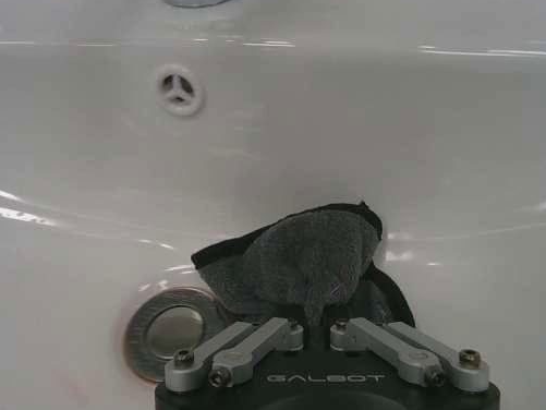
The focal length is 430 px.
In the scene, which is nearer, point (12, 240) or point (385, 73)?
point (385, 73)

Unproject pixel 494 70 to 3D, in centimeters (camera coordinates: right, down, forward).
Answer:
(9.9, -6.0, 18.7)

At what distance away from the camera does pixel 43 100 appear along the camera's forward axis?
0.830 ft

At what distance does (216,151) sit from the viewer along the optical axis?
24.5 cm

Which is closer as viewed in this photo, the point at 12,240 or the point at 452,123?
the point at 452,123

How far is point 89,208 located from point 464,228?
0.229 meters

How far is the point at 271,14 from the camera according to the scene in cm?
22.5

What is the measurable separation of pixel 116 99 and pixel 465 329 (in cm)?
22.7

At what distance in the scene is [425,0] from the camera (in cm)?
21.9

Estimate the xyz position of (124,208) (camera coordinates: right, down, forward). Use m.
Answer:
(-0.094, 0.003, 0.275)

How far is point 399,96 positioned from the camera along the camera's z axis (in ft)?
0.666

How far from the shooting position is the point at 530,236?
8.70 inches

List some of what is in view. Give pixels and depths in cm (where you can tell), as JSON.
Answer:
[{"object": "drain", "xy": [170, 327], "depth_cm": 24.8}, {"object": "towel", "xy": [301, 262]}]

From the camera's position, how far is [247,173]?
0.248m

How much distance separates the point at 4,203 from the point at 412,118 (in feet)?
0.842

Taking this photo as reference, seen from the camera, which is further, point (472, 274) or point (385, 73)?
point (472, 274)

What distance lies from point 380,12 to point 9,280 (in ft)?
0.879

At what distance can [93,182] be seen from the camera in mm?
275
